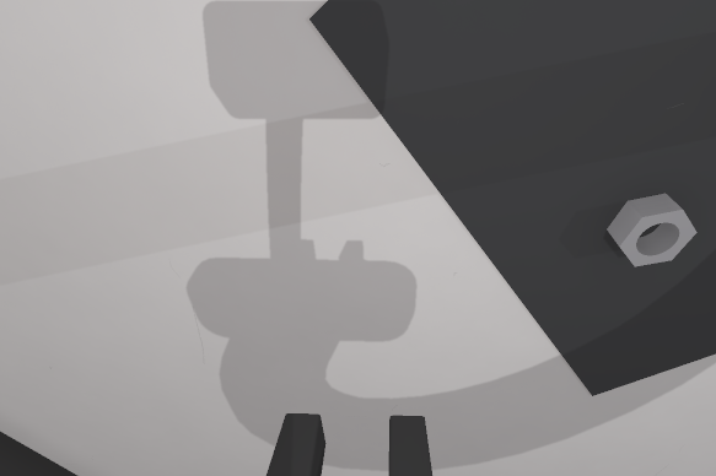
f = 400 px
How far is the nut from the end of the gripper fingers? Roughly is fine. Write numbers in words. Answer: Twenty-five centimetres
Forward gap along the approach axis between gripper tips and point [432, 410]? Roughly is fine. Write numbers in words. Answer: Seventeen centimetres
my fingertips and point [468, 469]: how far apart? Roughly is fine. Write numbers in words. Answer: Forty-four centimetres
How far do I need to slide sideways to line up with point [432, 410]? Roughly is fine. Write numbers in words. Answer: Right by five centimetres
